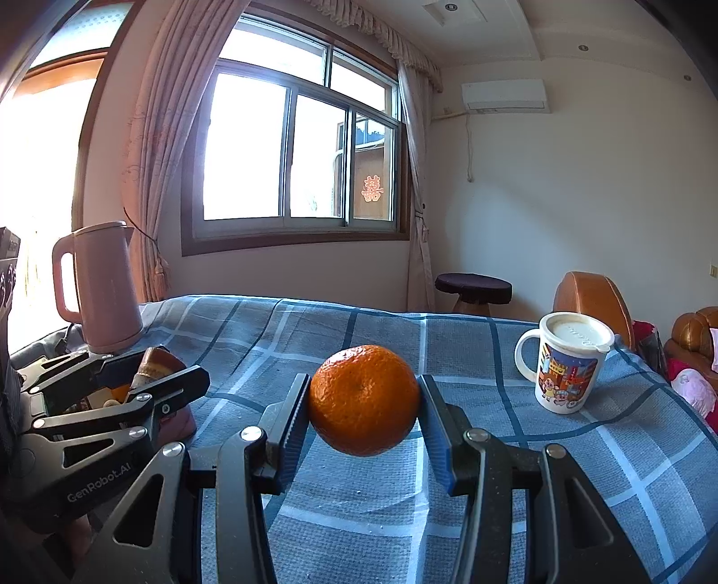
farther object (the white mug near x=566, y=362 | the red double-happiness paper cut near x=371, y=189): the red double-happiness paper cut
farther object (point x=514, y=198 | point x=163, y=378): point x=514, y=198
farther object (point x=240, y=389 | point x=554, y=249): point x=554, y=249
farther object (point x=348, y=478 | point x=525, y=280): point x=525, y=280
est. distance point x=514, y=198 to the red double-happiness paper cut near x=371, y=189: 1.21 metres
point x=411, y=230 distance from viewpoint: 2.31 metres
